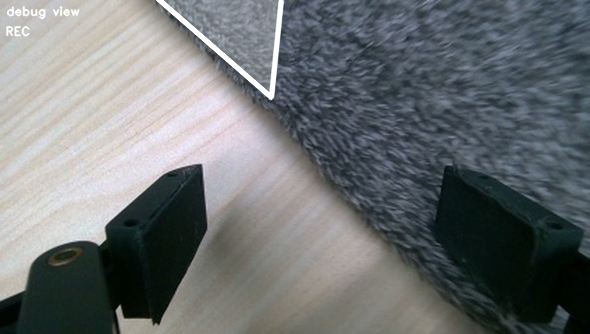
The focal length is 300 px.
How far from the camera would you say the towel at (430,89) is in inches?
approx. 4.1 inches
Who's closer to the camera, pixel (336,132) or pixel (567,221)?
pixel (567,221)
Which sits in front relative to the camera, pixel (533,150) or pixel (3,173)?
pixel (533,150)
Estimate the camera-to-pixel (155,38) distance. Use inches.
approx. 5.4 inches
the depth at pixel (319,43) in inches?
approx. 4.8 inches
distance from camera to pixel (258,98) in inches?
approx. 4.7 inches
